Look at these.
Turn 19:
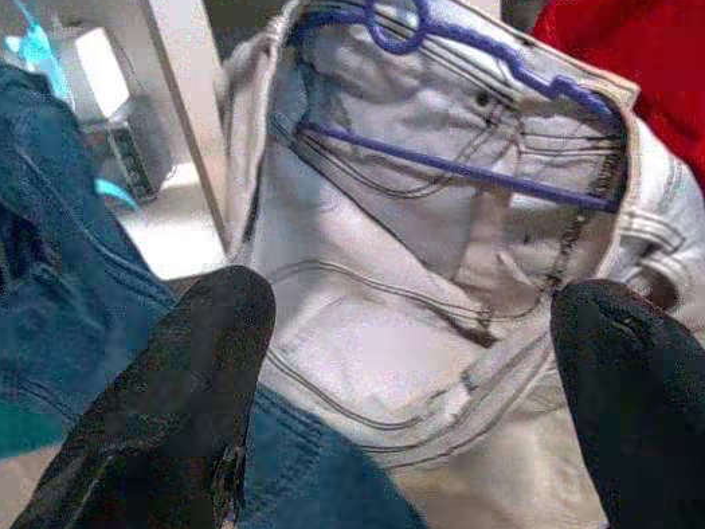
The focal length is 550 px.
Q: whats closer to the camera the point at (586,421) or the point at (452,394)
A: The point at (586,421).
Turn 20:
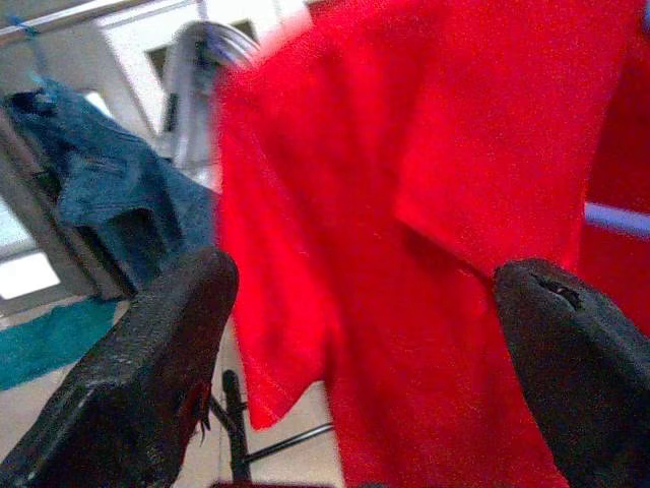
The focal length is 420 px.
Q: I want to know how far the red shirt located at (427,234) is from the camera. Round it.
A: 15 cm.
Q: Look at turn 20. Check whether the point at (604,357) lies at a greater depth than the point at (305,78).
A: No.
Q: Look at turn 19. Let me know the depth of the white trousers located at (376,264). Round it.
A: 44 cm.
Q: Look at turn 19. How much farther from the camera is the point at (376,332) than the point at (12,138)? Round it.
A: 20 cm.
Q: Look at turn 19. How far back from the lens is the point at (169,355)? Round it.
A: 7 cm.
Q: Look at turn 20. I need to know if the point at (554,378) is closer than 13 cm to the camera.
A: Yes.
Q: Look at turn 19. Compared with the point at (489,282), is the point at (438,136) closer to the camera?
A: Yes.
